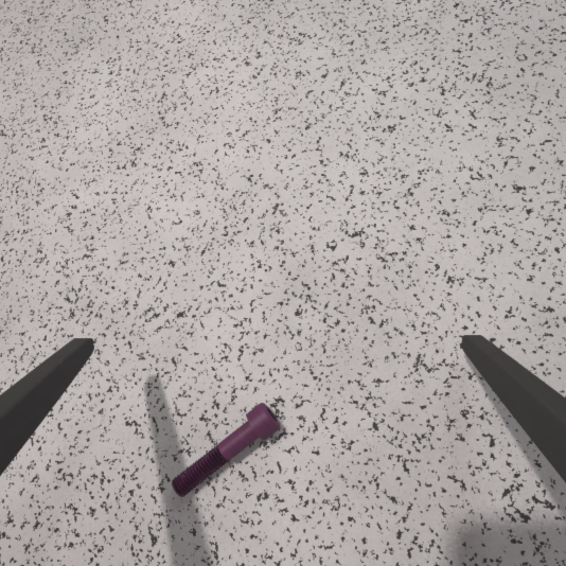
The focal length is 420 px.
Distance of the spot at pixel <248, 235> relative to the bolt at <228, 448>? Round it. 7 cm
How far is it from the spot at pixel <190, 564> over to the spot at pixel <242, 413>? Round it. 4 cm
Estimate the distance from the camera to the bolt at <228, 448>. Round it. 12 cm
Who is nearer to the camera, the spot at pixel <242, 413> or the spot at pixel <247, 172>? the spot at pixel <242, 413>
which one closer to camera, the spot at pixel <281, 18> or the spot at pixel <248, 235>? the spot at pixel <248, 235>
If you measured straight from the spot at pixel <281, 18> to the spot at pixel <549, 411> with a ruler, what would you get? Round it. 18 cm
